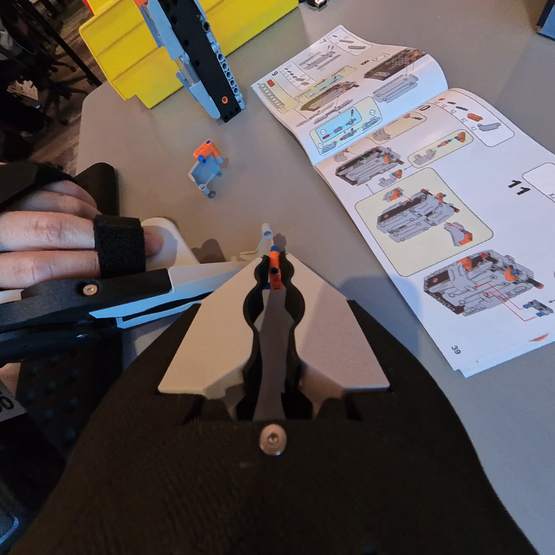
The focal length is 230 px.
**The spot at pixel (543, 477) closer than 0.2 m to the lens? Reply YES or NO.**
YES

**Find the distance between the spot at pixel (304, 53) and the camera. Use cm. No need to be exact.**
approximately 28 cm

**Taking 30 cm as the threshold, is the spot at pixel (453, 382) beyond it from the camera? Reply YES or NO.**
NO

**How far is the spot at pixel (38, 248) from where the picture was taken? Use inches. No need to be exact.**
approximately 5 in

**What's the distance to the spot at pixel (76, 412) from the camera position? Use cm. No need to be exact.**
approximately 17 cm

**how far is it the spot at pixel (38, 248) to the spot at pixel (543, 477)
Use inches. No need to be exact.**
approximately 10 in

